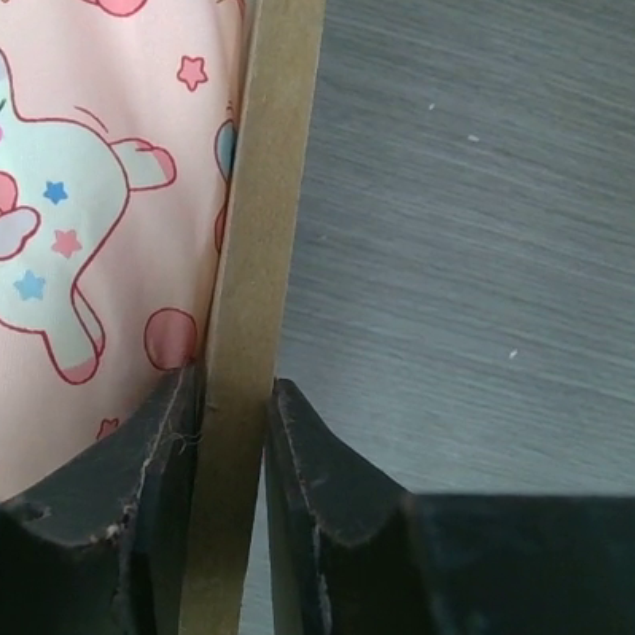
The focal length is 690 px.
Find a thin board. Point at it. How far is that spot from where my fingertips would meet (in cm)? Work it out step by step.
Where the fingertips would meet: pixel (226, 389), depth ≈ 14.9 cm
Thin board: pixel (261, 166), depth ≈ 13.2 cm
Forward = object depth - fingertip depth = 13.2 - 14.9 = -1.7 cm
Right of the fingertips ≈ 0.7 cm
Down from the fingertips ≈ -4.5 cm
Straight-line distance = √(forward² + right² + down²) = √((-1.7)² + 0.7² + (-4.5)²) = 4.9 cm
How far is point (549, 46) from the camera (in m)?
0.285
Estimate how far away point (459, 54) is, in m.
0.283
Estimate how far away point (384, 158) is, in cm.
28.3
